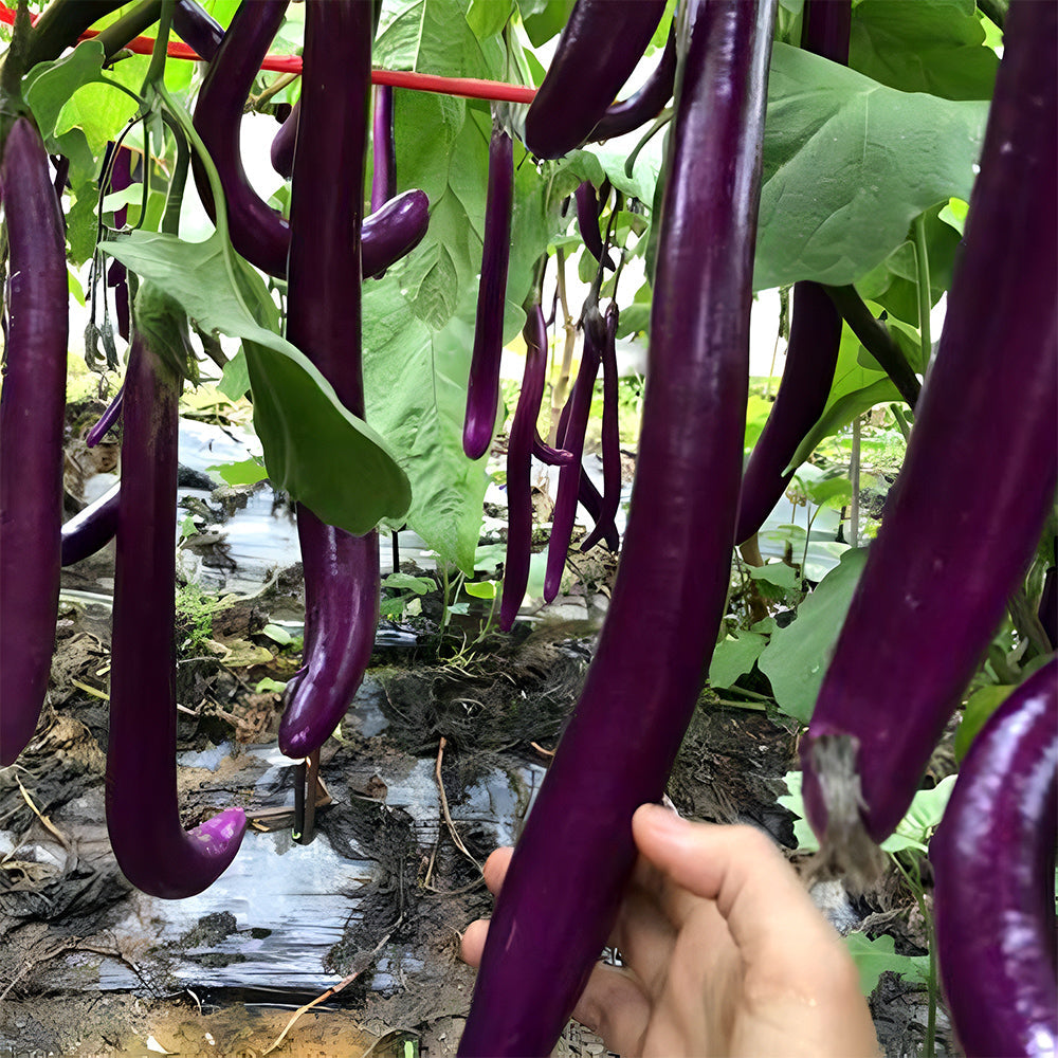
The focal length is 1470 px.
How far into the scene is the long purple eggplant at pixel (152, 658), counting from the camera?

It's roughly 75.7cm from the lens.

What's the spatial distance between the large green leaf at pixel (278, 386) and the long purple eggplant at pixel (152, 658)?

They're about 16.8cm apart.

